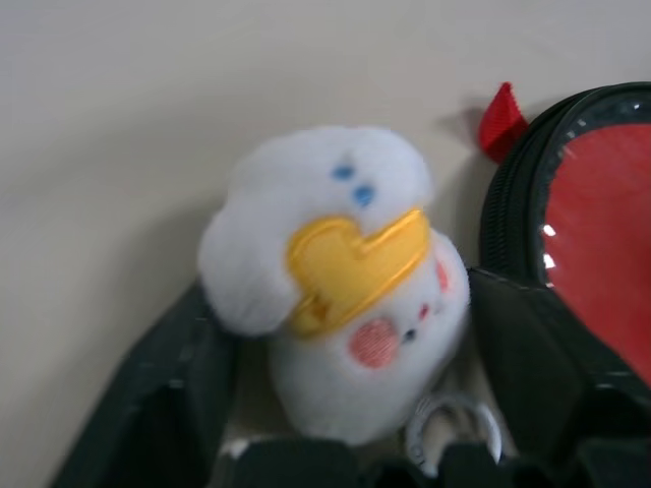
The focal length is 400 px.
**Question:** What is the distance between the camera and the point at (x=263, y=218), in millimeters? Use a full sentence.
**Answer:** The point at (x=263, y=218) has a depth from the camera of 77 mm.

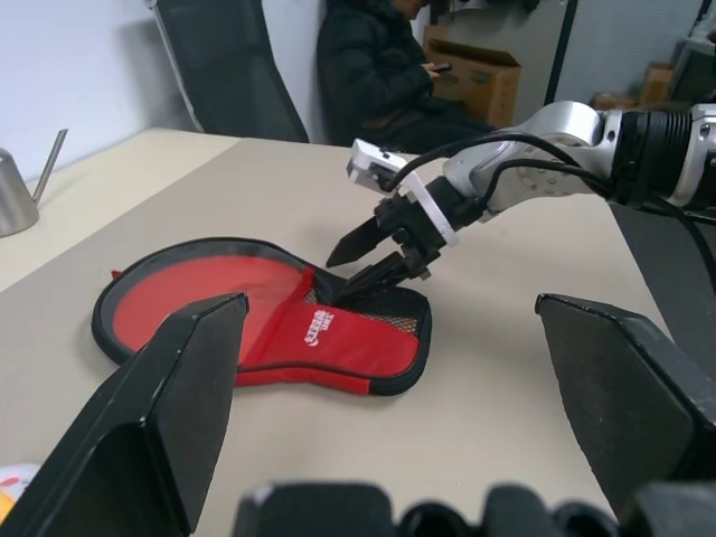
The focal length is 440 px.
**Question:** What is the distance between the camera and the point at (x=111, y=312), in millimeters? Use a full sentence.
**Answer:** The point at (x=111, y=312) has a depth from the camera of 358 mm.

